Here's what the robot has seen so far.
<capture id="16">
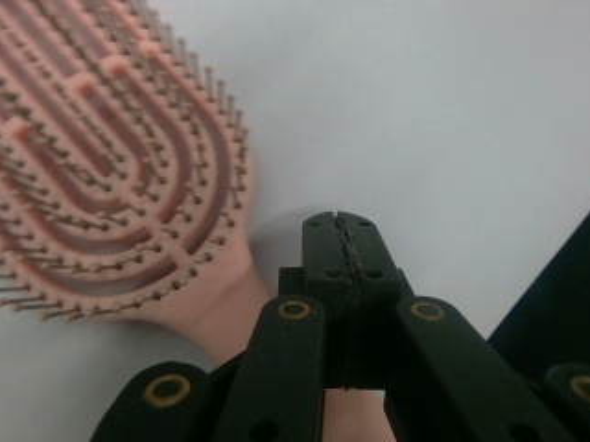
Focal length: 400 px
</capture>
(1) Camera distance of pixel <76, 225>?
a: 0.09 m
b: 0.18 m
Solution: a: 0.09 m
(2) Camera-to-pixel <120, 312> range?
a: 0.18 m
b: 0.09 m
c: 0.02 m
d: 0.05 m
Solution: b: 0.09 m
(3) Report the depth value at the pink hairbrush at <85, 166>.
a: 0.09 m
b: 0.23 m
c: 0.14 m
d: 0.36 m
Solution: a: 0.09 m
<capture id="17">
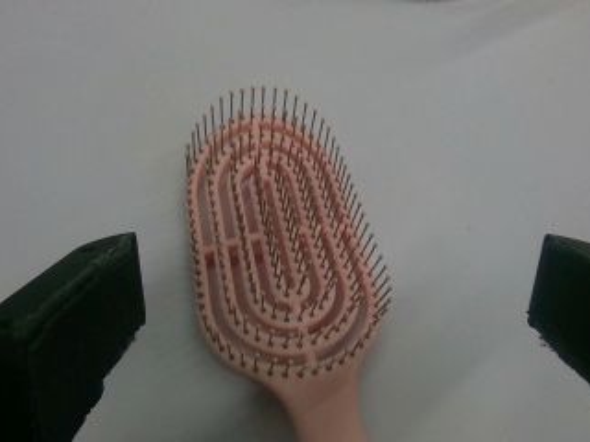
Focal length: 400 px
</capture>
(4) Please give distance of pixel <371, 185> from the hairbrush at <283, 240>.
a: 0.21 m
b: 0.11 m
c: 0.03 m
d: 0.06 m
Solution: d: 0.06 m
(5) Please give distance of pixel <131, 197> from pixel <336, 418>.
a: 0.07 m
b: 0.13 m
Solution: b: 0.13 m
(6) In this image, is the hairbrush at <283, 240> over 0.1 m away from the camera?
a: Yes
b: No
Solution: a: Yes
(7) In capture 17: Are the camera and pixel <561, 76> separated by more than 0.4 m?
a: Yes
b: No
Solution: b: No
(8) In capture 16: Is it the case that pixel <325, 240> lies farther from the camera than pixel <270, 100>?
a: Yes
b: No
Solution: b: No
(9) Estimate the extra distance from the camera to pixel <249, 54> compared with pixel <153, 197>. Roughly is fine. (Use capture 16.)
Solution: 0.03 m
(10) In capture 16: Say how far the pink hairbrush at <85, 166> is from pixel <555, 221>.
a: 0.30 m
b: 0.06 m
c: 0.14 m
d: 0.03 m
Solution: c: 0.14 m
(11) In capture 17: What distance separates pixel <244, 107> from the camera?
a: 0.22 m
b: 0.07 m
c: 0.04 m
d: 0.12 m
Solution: a: 0.22 m
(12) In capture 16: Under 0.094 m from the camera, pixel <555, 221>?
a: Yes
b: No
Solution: b: No
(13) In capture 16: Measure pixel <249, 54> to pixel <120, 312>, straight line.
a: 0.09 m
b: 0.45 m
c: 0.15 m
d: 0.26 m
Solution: a: 0.09 m
